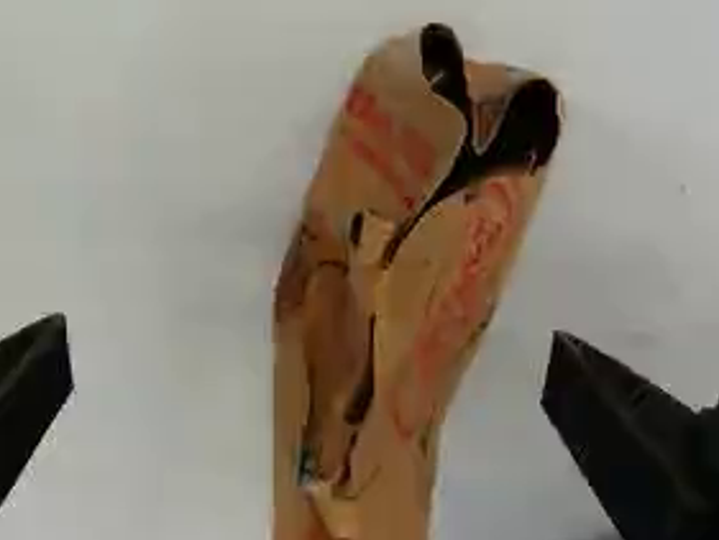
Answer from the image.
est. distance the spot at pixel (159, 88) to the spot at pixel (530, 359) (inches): 18.0
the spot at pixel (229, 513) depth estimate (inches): 28.6
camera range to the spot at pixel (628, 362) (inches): 24.8
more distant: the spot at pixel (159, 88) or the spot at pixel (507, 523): spot at pixel (507, 523)
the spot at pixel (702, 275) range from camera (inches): 23.5
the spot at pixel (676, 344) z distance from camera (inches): 24.5
